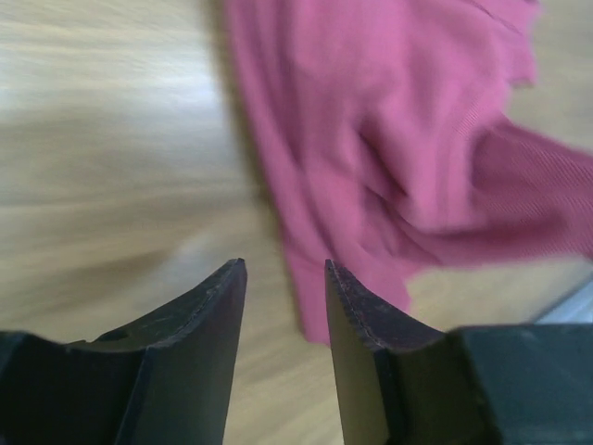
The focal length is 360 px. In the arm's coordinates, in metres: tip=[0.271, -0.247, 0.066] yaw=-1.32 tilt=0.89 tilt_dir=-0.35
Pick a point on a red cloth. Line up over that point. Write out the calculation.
Red cloth: pixel (400, 171)
Where the gripper would land: (227, 241)
Error right in the image ≈ 0.091 m
Error up in the image ≈ 0.037 m
Image right, in the arm's axes = (cos(yaw), sin(yaw)) = (cos(-1.32), sin(-1.32)) = (0.248, -0.969)
Image up, in the arm's axes = (-sin(yaw), cos(yaw)) = (0.969, 0.248)
Move = error right × image right + error up × image up = 0.091 × (0.248, -0.969) + 0.037 × (0.969, 0.248) = (0.058, -0.079) m
Goal = tip + move = (0.271, -0.247) + (0.058, -0.079) = (0.329, -0.326) m
Length of the move = √(0.058² + (-0.079)²) = 0.098 m
Lined up before the move (within 0.02 m)? 0.098 ≥ 0.02, so no
